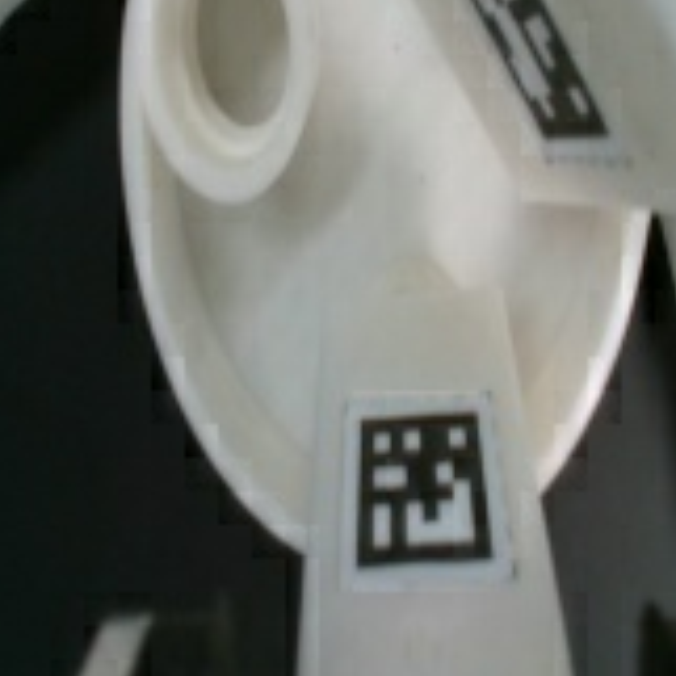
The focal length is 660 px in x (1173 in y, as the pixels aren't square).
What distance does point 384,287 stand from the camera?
0.517ft

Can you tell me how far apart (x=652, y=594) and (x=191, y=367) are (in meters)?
0.123

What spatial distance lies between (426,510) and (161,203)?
0.075 m

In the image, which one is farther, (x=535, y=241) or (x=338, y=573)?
(x=535, y=241)

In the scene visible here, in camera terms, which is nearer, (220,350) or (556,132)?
(556,132)

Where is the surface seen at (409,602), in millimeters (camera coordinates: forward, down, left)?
(93, 21, -10)

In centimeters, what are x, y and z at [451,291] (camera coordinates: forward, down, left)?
(13.0, -0.5, -2.3)

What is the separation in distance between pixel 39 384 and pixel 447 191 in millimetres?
107

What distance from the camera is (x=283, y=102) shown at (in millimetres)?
143

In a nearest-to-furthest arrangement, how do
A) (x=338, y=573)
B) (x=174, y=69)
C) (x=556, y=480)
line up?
1. (x=338, y=573)
2. (x=174, y=69)
3. (x=556, y=480)

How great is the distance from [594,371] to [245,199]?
0.079 meters

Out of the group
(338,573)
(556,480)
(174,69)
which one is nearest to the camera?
(338,573)

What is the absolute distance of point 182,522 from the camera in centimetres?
18.0

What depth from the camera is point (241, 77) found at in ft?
0.513

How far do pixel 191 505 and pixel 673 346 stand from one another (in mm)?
126

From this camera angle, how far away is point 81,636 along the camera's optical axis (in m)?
0.188

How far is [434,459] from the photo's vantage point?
107mm

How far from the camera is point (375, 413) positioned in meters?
0.115

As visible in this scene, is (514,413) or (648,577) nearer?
(514,413)

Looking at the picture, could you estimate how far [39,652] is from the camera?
190 mm

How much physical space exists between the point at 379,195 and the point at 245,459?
0.046 meters

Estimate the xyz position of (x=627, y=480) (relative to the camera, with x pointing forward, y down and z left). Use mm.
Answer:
(167, 21, -75)

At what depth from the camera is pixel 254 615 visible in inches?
7.20
